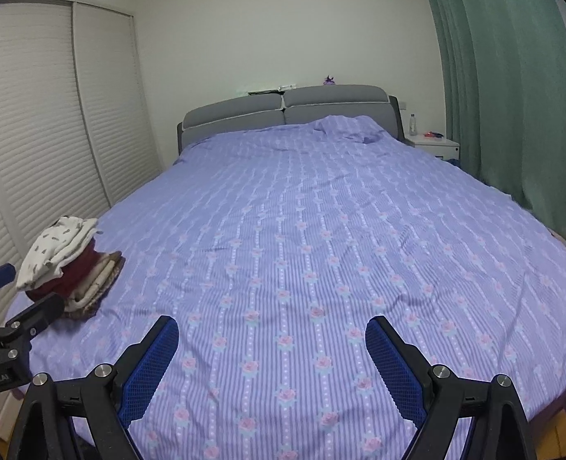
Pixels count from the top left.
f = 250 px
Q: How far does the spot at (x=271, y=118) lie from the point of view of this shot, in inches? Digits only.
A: 72.4
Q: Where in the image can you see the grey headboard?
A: (x=284, y=115)
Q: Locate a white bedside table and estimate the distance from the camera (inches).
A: (x=435, y=142), 71.6 inches
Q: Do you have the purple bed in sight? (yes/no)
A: yes
